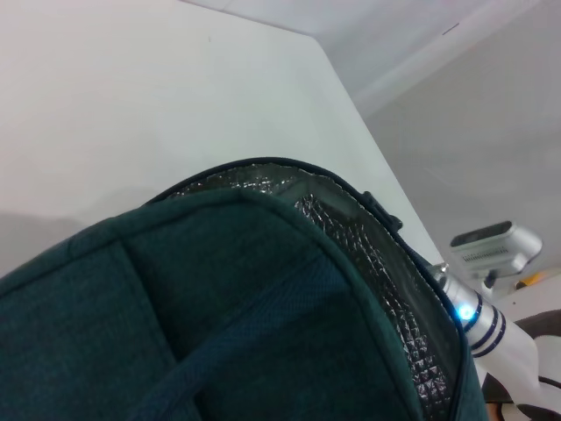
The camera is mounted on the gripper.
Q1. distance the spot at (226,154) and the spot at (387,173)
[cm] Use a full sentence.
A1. The actual distance between the spot at (226,154) and the spot at (387,173) is close to 39.4 cm.

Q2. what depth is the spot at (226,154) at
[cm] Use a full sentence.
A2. The estimated depth of the spot at (226,154) from the camera is 52.6 cm.

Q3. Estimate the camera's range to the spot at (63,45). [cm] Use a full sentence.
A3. In this image, the depth of the spot at (63,45) is roughly 41.9 cm.

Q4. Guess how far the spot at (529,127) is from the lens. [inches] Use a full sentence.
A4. Seen from the camera, the spot at (529,127) lies at a depth of 56.2 in.

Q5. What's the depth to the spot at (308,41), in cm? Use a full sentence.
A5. Relative to the camera, the spot at (308,41) sits at a depth of 84.0 cm.

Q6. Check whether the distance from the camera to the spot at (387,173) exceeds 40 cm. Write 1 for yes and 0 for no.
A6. 1

